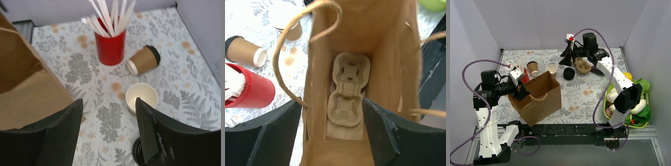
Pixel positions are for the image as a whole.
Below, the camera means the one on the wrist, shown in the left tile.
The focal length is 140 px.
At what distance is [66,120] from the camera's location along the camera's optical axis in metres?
0.096

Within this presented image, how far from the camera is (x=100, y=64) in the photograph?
0.545 meters

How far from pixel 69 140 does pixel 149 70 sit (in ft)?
1.439

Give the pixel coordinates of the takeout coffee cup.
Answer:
(141,97)

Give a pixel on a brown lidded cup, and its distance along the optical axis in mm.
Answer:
(143, 59), 461 mm

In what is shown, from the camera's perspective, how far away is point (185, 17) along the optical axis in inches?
24.80

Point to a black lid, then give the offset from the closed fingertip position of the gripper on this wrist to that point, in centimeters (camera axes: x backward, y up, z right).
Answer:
[137,153], offset (-20.6, -16.3, 7.3)

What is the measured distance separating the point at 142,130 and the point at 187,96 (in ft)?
1.401

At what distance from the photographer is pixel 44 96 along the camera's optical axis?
8.15 inches

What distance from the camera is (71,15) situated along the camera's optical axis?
672mm

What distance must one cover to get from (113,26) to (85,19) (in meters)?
0.153

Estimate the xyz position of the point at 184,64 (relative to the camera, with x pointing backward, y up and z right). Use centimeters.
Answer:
(-53.1, 8.0, 29.1)

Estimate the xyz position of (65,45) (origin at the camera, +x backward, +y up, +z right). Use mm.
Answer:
(-593, 171, -197)

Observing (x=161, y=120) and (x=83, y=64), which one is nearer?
(x=161, y=120)

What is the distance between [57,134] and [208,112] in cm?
51.6

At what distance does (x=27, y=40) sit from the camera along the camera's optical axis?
0.621 m

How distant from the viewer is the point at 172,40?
1.917 ft

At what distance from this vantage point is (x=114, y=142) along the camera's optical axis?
41.9 centimetres

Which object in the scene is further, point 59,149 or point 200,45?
point 200,45
